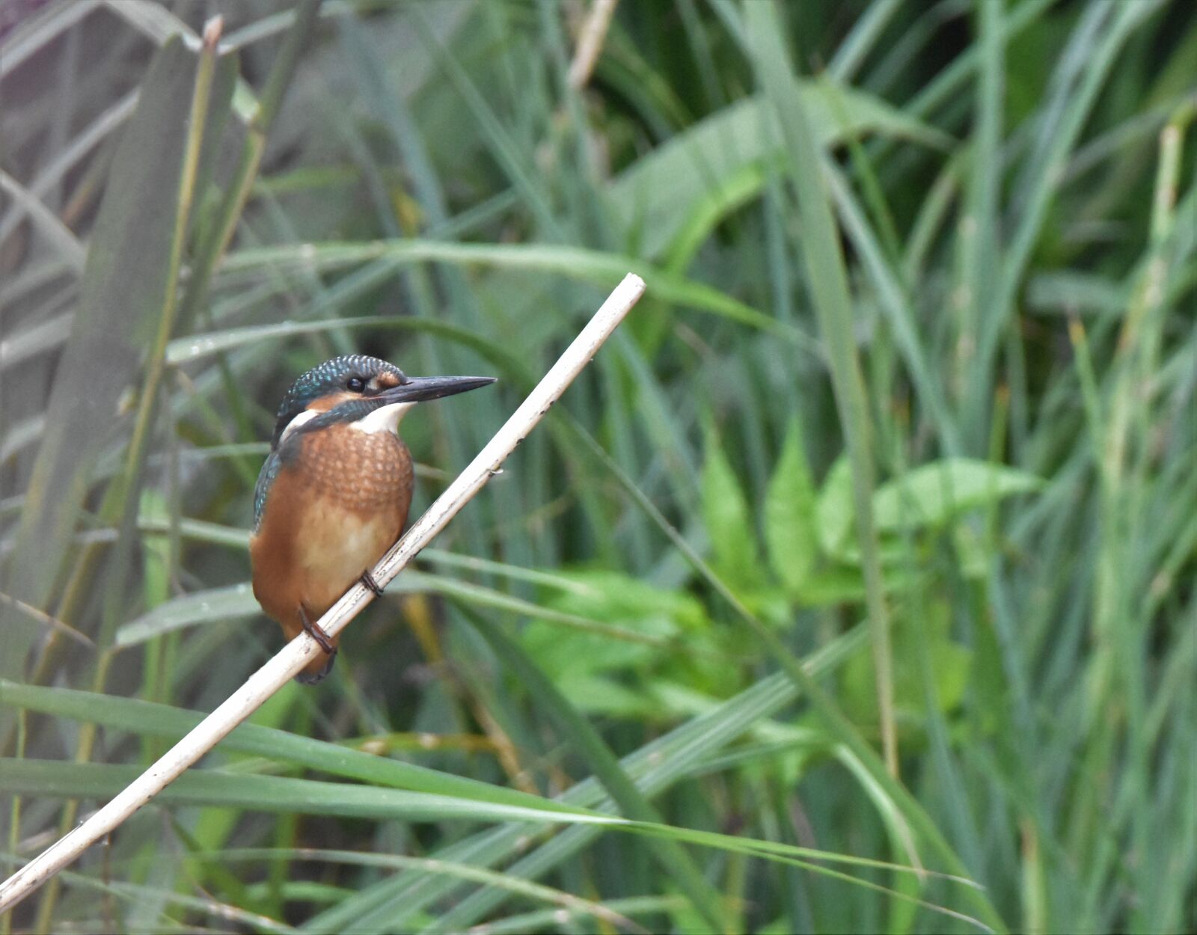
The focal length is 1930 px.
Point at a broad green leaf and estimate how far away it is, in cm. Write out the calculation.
Location: (791, 515)
Edges: (791, 422), (791, 596)
Size in pixels = 596 - 422 = 174 px
Physical size: about 7.0 cm
Distance = focal length * physical size / size in pixels = 1930 * 7.0 / 174 = 77.6 cm
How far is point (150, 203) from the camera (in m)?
0.463
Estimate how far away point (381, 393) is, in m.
0.429
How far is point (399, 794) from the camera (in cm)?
47.8
